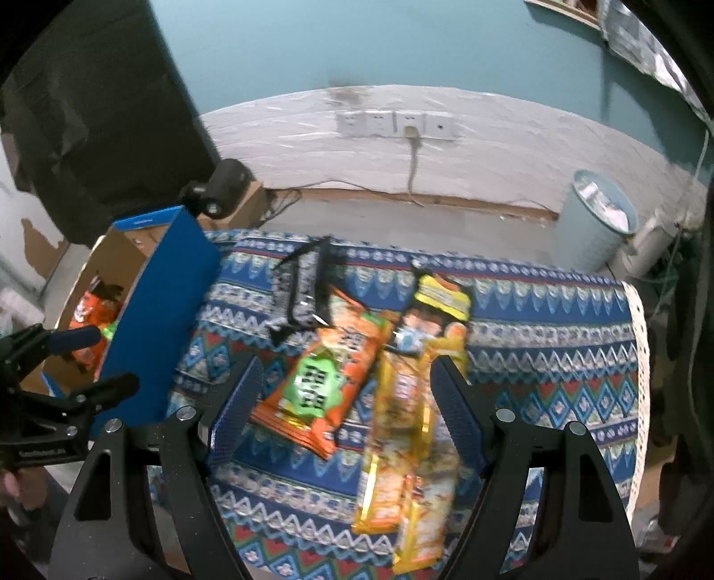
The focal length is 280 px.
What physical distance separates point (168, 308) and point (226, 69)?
0.767 metres

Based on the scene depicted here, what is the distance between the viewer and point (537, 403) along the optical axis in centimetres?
22.7

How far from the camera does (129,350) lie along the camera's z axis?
8.95 inches

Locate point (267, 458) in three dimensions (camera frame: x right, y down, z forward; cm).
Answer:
(-8.1, 17.7, 24.0)

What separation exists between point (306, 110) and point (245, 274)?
2.036 ft

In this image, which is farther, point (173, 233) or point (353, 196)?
point (353, 196)

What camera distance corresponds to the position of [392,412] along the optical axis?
225 millimetres

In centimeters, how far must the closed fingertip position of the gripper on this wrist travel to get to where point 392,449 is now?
13.6

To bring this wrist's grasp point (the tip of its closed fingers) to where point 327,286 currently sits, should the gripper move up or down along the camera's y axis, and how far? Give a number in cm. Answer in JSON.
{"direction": "up", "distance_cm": 4.0}

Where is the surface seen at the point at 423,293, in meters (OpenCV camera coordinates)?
(0.073, 0.004, 0.250)

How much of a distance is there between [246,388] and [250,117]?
928mm

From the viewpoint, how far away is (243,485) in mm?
220

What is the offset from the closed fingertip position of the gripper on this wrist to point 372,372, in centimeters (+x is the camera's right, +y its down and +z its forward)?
(2.7, 5.0, 14.7)

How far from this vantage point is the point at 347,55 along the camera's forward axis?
520 millimetres

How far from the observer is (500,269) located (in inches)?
11.46

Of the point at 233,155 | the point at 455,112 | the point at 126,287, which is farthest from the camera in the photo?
the point at 233,155

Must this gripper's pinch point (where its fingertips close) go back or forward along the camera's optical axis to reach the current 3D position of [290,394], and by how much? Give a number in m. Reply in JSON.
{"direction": "forward", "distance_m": 0.115}

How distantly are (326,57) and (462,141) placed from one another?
1.456 ft

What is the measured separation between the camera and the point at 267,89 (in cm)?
64.2

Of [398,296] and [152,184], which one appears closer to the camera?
[398,296]

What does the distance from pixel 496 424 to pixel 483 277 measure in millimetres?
262

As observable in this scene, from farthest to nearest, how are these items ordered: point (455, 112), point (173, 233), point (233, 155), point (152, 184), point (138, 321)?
point (233, 155)
point (152, 184)
point (455, 112)
point (173, 233)
point (138, 321)

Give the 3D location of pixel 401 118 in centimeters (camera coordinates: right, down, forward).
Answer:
(15.7, -47.7, 65.5)

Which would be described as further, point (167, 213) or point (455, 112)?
point (455, 112)

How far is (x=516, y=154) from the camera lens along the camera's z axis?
624 millimetres

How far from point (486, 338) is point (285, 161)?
0.879m

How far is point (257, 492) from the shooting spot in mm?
216
